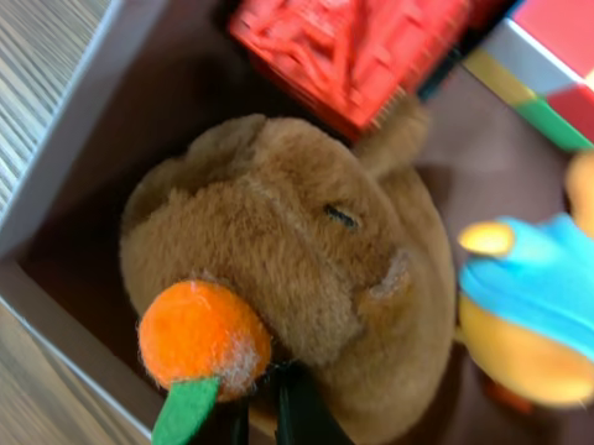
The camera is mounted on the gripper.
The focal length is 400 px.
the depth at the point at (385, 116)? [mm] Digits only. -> 105
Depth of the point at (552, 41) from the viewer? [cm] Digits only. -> 10.6
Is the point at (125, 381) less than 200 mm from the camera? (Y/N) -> Y
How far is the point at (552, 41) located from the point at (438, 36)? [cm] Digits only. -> 3.2
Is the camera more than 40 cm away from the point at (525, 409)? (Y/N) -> N
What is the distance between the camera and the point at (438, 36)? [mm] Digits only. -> 98
